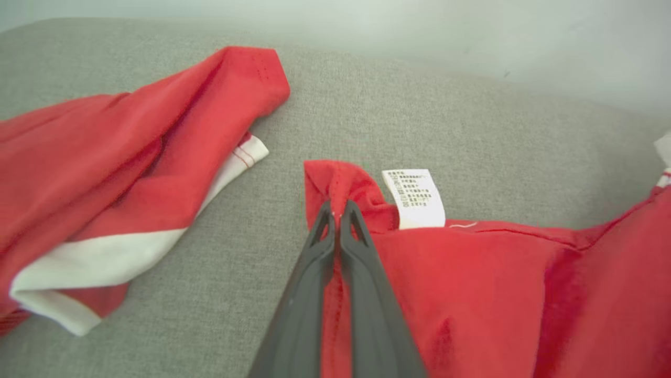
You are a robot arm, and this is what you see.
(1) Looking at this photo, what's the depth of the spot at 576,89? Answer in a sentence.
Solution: The picture puts the spot at 576,89 at a depth of 38.8 cm.
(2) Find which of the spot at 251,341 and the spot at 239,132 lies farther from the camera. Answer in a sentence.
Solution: Of the spot at 251,341 and the spot at 239,132, the camera is farther from the spot at 239,132.
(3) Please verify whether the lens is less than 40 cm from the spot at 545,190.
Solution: Yes.
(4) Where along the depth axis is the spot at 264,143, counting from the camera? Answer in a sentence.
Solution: The range from the camera to the spot at 264,143 is 16.6 cm.
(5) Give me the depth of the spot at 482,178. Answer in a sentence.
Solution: Seen from the camera, the spot at 482,178 lies at a depth of 17.3 cm.
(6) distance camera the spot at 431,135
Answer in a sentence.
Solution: The distance between the camera and the spot at 431,135 comes out to 18.7 cm.
